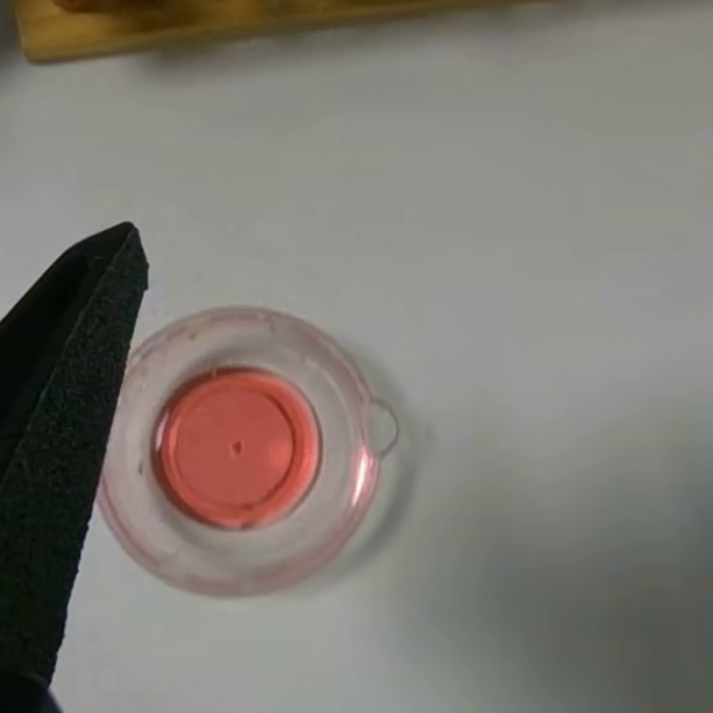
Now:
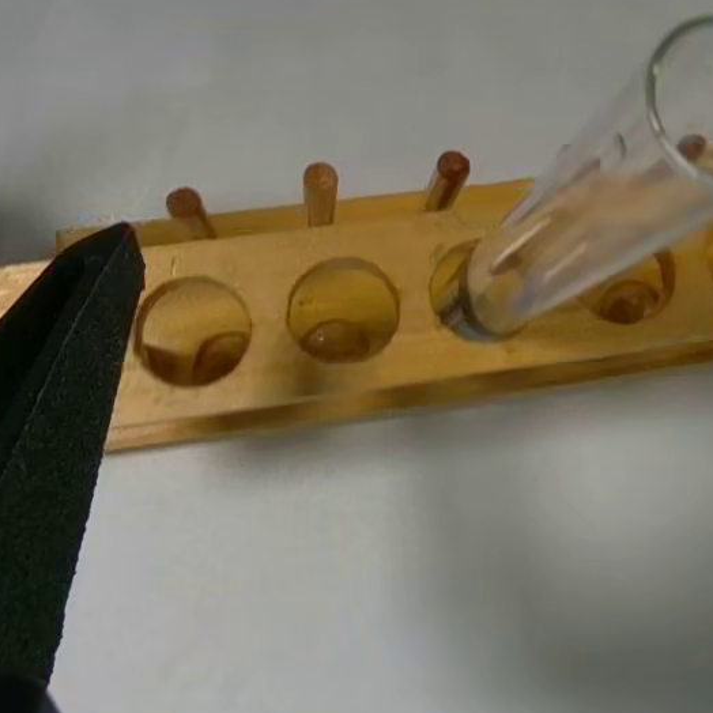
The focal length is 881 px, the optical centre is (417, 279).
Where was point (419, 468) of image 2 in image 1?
[292, 74]
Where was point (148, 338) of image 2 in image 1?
out of view
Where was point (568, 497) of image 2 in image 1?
[404, 94]
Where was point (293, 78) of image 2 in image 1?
out of view
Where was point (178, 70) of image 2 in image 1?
out of view
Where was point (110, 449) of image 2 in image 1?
[49, 61]
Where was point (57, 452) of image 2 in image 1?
on the gripper
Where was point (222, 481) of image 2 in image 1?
[141, 85]
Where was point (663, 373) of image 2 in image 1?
[467, 8]
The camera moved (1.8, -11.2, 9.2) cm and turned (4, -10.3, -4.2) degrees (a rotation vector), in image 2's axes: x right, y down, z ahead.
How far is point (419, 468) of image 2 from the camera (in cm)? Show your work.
Match in image 1: (292, 74)
Lens distortion: small
With the camera's turn undone = (292, 74) rotated by (-4, 10.3, 4.2) degrees = (465, 137)
Parallax in y = 137 − 468 = -331 px
Pixels from centre = 137 − 279 = -142 px
Depth = (focal length × move down − pixels from centre × move ahead) / parallax = (881 × (-11.2) − (-142) × 9.2) / (-331) = (-9867.2 − (-1306.4)) / (-331) = -8560.8 / (-331) = 25.9 cm
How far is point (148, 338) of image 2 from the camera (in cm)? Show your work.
Match in image 1: out of view, so can't triangulate
Estimated depth ≈ 17.5 cm
